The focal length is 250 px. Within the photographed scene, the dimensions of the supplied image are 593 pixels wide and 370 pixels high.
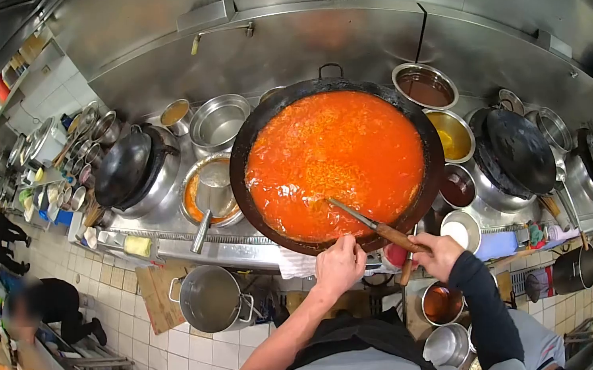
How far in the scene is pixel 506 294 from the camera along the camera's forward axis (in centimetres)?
114.9

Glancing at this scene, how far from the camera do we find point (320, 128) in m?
0.845

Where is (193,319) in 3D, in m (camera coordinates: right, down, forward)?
(-0.478, 0.617, 0.930)

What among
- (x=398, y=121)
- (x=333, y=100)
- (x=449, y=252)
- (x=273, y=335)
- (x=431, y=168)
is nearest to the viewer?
(x=449, y=252)

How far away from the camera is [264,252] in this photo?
2.737ft

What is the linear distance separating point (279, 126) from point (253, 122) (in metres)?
0.097

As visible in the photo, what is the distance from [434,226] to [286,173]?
1.953 ft

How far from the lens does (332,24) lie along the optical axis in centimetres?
95.7

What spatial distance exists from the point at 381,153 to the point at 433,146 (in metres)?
0.178

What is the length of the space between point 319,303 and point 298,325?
2.58 inches

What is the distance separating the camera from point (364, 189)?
72.0cm

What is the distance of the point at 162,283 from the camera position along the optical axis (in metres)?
1.575

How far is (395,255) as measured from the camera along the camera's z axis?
2.469 ft

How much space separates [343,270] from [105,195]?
3.871ft

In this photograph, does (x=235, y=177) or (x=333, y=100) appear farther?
(x=333, y=100)

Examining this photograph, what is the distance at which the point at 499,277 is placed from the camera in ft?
4.149

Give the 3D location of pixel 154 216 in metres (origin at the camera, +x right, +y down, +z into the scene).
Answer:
(-0.716, 0.151, 1.080)

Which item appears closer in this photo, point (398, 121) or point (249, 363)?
point (249, 363)

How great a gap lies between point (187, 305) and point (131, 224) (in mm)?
520

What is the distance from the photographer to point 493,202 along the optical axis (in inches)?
31.73

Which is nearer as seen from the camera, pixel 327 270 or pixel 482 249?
pixel 327 270

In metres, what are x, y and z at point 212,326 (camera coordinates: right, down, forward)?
(-0.383, 0.634, 0.921)

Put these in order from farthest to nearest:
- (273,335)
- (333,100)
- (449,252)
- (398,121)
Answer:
(333,100) > (398,121) > (273,335) > (449,252)
